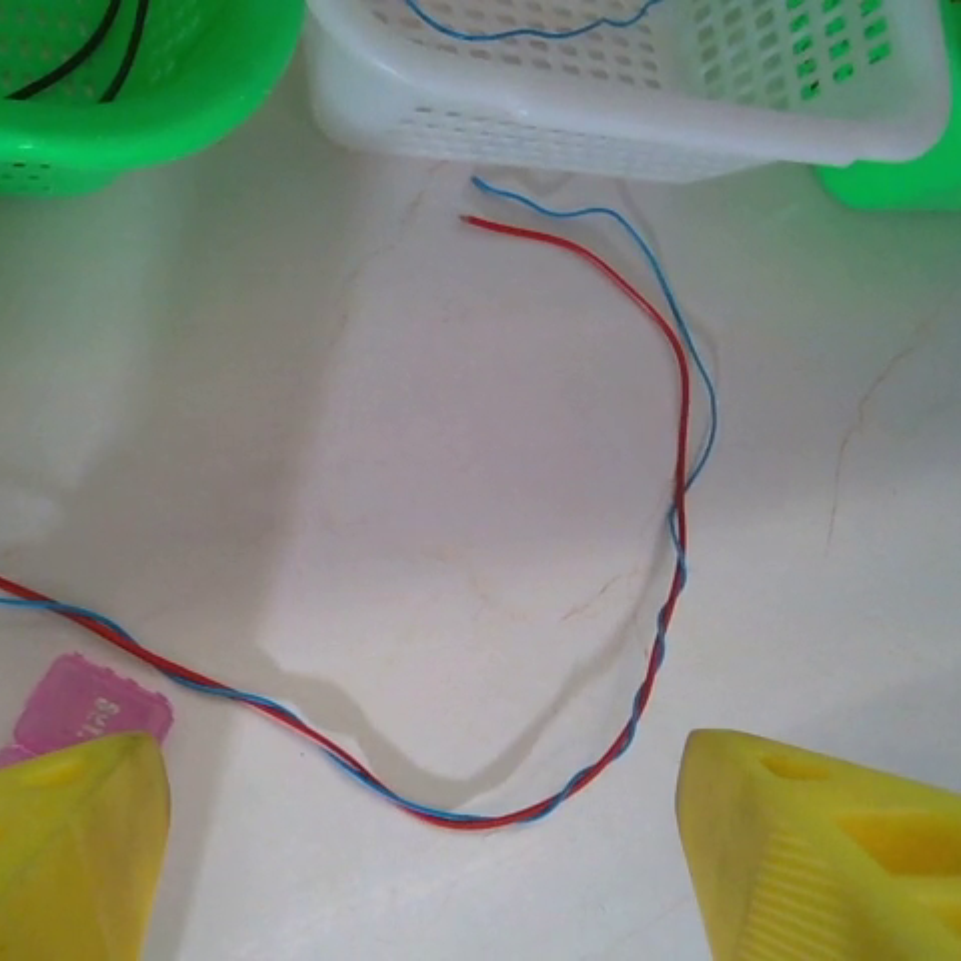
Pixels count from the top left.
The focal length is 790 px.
Which way and how far, on each of its three axes, should the hand travel to reach the white basket near (x=629, y=125)? [m] Roughly is fine. Use a full sentence.
=> The fingertips will meet the white basket near (x=629, y=125) after a gripper-frame move of 0.06 metres right, 0.07 metres up and 0.19 metres forward.
